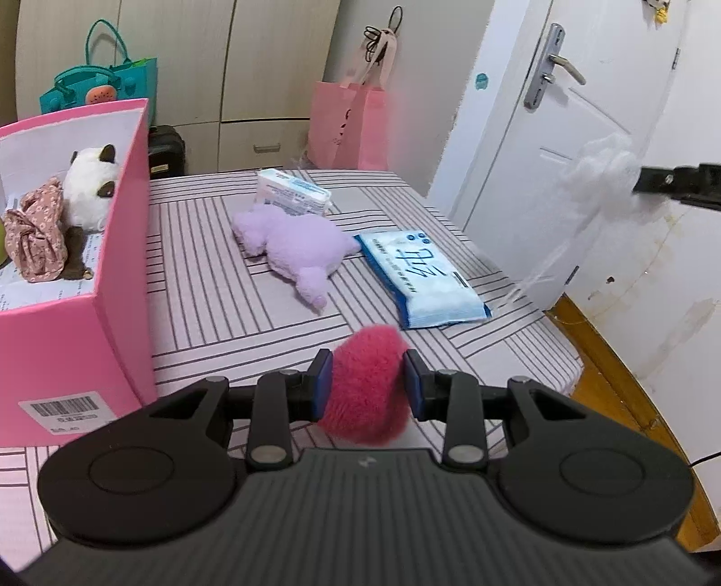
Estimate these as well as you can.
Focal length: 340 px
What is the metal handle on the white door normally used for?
Opening and closing the door
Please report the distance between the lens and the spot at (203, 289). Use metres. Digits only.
0.235
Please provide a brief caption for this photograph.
Robot gripper above a striped tabletop
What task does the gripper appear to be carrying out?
Picking up a fuzzy object
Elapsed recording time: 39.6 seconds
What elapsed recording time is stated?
The stated elapsed recording time is 39.6 seconds.
